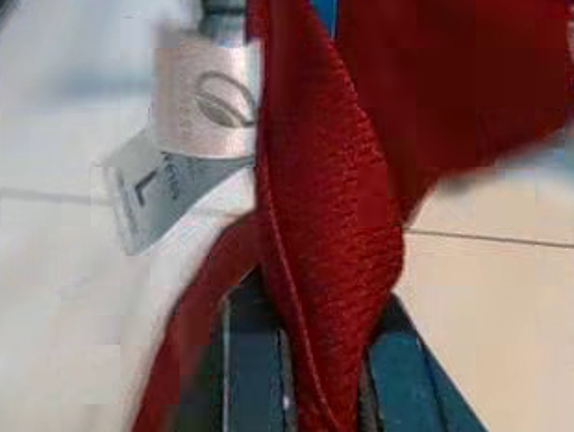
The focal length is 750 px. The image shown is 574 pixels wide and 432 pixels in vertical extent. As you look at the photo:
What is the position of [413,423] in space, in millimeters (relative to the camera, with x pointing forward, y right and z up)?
(71, 12, -19)

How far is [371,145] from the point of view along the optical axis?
0.266 feet

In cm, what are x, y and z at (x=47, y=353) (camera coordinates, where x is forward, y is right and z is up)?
(89.3, -28.9, -16.4)

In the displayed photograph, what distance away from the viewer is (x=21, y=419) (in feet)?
2.790

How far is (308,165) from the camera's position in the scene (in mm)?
79

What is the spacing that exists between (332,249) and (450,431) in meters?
0.020

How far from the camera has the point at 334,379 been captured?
0.075 meters

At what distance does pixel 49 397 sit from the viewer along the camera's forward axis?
86.2cm

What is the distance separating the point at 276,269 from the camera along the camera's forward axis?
0.255ft

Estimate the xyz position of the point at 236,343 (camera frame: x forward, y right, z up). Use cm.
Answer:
(7.4, -0.5, -1.3)

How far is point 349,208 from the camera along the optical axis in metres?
0.078

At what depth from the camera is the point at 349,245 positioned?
0.253 ft

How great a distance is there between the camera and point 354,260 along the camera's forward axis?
0.253ft
